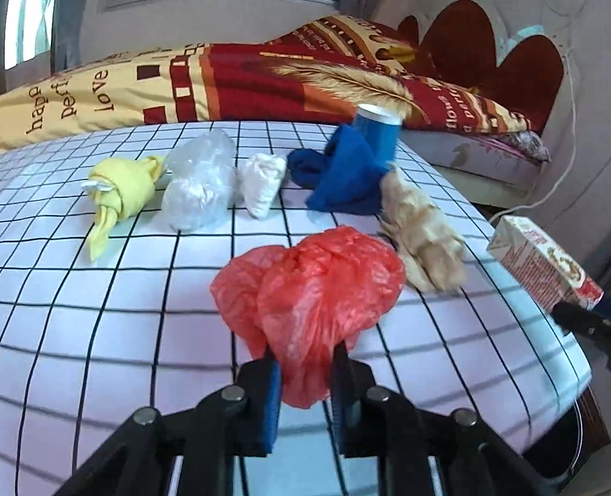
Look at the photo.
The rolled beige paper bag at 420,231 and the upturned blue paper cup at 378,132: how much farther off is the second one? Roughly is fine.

Around 101 mm deeper.

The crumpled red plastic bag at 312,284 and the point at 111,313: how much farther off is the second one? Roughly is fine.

Around 49 mm deeper.

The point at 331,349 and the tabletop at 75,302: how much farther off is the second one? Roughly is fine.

Around 55 mm deeper.

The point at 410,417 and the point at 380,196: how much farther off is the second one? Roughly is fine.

Around 209 mm deeper.

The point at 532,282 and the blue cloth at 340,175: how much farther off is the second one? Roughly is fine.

Around 79 mm deeper.

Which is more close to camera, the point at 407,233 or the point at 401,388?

That would be the point at 401,388.

